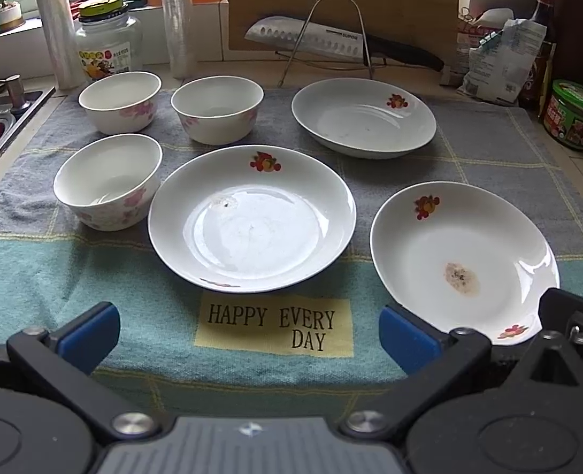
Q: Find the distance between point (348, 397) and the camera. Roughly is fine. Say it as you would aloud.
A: thirty centimetres
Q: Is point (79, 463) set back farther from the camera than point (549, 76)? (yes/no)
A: no
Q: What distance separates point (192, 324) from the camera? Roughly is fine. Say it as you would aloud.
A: thirty-three centimetres
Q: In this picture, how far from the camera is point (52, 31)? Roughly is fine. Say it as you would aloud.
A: fifty-one centimetres
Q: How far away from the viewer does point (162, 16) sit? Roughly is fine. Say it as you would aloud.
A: fifty-eight centimetres
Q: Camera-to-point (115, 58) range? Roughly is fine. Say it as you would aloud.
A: fifty-three centimetres
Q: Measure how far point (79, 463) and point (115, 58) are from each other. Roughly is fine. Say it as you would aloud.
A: sixty-two centimetres
